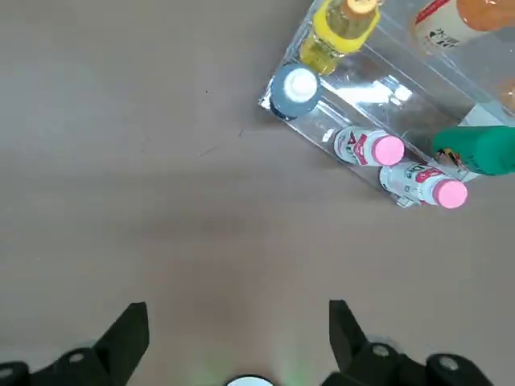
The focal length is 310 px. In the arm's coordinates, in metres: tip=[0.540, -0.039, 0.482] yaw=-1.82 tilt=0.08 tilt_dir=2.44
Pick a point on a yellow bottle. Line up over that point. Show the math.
Yellow bottle: pixel (344, 23)
Going straight down, the gripper lands at: (263, 176)
Gap right in the image: about 0.087 m
Gap up in the image: about 0.189 m
Image right, in the arm's axes = (cos(yaw), sin(yaw)) = (cos(-1.82), sin(-1.82)) = (-0.247, -0.969)
Image up, in the arm's axes = (-sin(yaw), cos(yaw)) = (0.969, -0.247)
Move = gap right * image right + gap up * image up = 0.087 * (-0.247, -0.969) + 0.189 * (0.969, -0.247) = (0.162, -0.131) m
Goal = tip + move = (0.540, -0.039) + (0.162, -0.131) = (0.702, -0.170) m
Distance to move = sqrt(0.162^2 + (-0.131)^2) = 0.208 m
Lined up already (within 0.02 m)? 0.208 >= 0.02, so no
